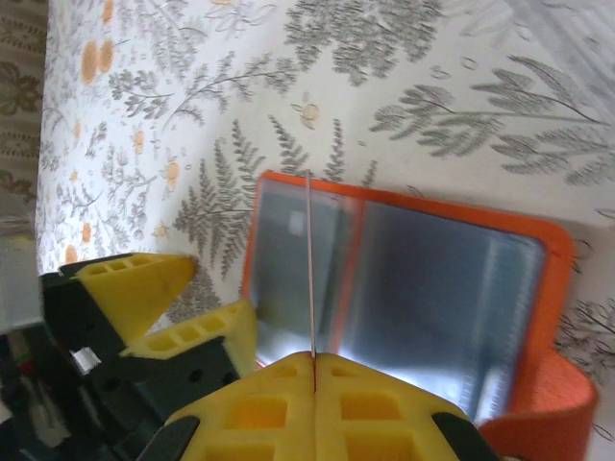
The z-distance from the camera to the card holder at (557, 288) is 11 cm.
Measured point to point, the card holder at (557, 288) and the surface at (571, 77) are 6 cm apart.
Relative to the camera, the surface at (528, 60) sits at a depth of 12 cm.
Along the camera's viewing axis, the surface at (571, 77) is 11 cm out.
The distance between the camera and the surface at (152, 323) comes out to 23 cm.
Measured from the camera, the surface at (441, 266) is 13 cm away.
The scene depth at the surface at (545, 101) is 11 cm.
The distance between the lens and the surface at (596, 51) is 11 cm.
